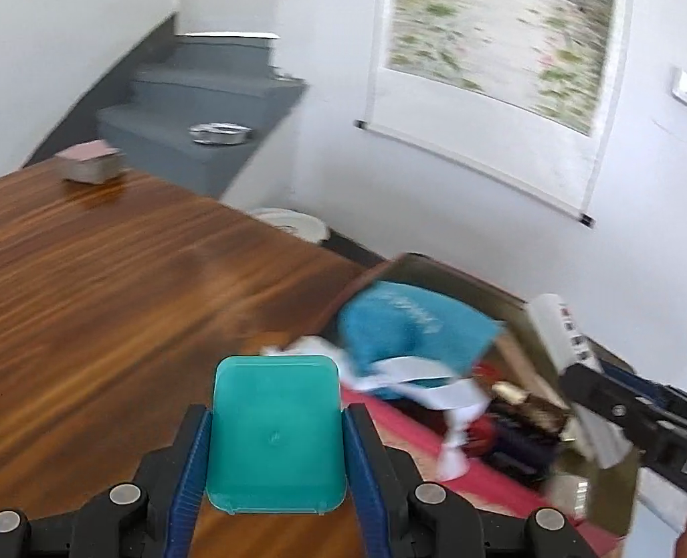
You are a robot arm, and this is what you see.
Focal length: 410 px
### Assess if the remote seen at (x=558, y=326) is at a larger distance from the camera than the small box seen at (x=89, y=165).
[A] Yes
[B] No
[B]

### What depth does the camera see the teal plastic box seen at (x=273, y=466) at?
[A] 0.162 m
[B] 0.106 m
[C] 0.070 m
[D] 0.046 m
[B]

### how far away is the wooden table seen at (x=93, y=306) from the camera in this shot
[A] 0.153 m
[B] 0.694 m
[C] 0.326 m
[C]

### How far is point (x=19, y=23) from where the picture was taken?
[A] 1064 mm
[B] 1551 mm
[A]

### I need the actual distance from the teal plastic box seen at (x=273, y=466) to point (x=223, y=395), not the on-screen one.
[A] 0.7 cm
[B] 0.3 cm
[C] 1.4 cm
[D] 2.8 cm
[D]

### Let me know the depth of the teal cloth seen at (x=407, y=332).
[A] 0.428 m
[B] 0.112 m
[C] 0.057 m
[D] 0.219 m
[D]

